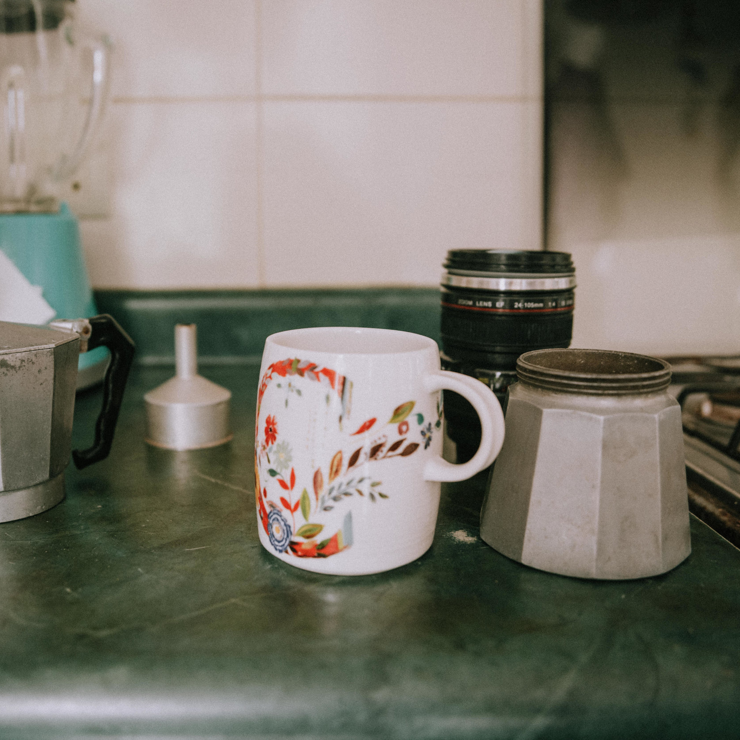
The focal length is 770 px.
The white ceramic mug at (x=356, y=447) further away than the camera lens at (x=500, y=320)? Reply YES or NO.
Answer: NO
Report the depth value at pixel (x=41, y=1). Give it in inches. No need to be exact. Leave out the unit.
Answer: 23
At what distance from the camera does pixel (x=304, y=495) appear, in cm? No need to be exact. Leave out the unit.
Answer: 31
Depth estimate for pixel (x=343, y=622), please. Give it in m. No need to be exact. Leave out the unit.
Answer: 0.29
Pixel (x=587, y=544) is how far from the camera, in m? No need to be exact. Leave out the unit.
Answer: 0.31
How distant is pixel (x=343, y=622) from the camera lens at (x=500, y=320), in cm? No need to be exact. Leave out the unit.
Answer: 19
